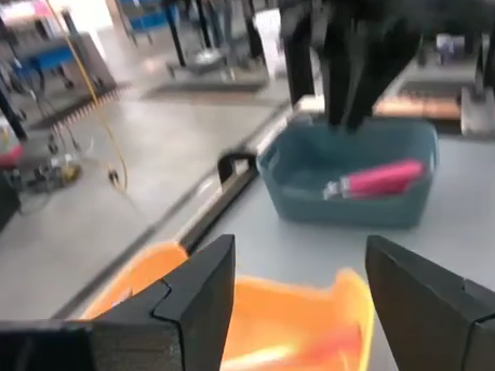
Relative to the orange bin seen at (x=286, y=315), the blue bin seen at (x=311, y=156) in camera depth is farther.
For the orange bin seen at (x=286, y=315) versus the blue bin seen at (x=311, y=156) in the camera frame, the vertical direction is down.
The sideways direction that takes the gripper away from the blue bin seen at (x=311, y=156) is left.
